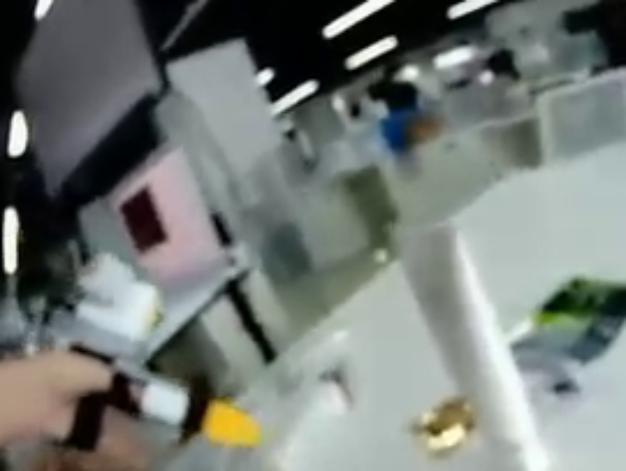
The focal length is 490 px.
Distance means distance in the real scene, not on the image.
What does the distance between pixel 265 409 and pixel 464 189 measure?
2527 mm

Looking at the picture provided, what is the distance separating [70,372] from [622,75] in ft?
6.442

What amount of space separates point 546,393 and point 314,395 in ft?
0.763

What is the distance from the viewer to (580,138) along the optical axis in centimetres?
168.4

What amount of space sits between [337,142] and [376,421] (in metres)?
3.291

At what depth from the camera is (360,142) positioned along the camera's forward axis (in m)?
3.402

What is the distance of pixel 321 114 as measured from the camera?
5310 millimetres

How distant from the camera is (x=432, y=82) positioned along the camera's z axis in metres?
4.893

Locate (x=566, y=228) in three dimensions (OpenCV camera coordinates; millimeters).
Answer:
(371, -19, 662)

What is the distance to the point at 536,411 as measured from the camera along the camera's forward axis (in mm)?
333

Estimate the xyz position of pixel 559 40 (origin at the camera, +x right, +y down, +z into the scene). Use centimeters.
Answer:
(212.6, -194.0, 397.4)

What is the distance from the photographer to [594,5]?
11.987ft

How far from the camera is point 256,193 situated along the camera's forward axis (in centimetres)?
436.8

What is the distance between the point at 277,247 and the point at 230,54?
6.993 ft

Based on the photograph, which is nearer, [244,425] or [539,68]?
[244,425]

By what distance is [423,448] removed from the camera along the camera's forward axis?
0.368 meters

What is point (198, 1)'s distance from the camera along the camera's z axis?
12.837ft

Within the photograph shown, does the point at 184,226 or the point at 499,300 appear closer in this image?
the point at 499,300

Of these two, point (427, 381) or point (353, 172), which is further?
point (353, 172)

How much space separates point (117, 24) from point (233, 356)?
1.796 m

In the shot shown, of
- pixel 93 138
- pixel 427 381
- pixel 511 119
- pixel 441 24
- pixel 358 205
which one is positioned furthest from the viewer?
pixel 441 24

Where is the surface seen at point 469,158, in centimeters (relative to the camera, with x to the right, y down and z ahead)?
(88.9, -46.3, 276.5)

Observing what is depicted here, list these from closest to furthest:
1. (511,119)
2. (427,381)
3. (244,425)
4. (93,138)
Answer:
(244,425) < (427,381) < (93,138) < (511,119)
